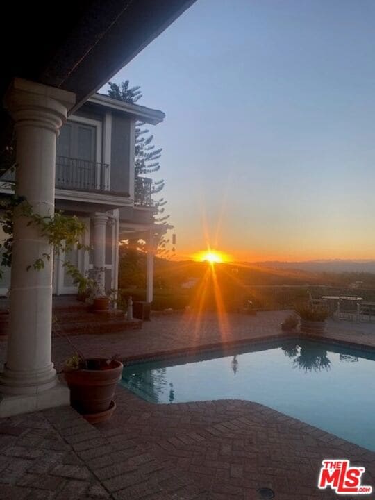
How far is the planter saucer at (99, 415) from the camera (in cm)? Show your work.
Endpoints: (84, 418), (115, 403)
Actual span: about 39.3 cm
Span in the image = sqrt((115 - 84)^2 + (418 - 403)^2) = 34 px
Focal length: about 350 px
Distance from the camera = focal length * actual span / span in the image = 350 * 39.3 / 34 = 404.6 cm
